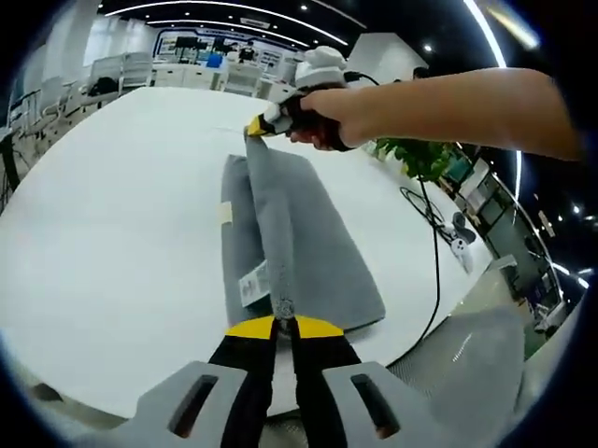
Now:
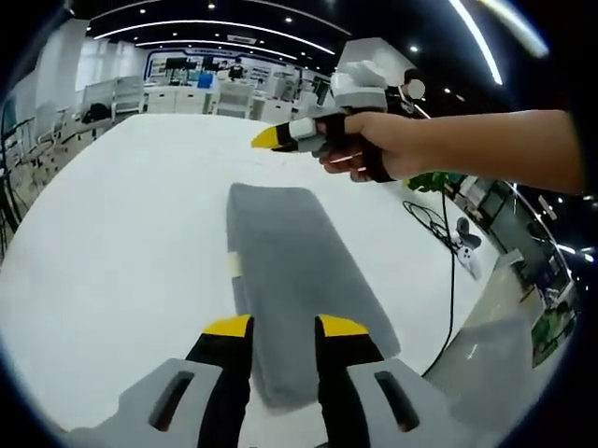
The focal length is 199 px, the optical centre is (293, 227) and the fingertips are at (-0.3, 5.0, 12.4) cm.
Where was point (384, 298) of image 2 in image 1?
[373, 268]
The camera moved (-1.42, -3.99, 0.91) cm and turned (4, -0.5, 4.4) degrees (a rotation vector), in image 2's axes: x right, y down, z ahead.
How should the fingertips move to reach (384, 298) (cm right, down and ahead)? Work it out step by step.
In image 1: (373, 268)
Lens distortion: too large to triangulate
Estimated depth ≈ 28.7 cm
Right of the camera ≈ 14.9 cm
Down from the camera ≈ 11.5 cm
Offset = (right, down, depth) - fingertips = (14.9, 11.5, 28.7) - (-0.3, 5.0, 12.4) = (15.2, 6.5, 16.3) cm
Between the fingers? no
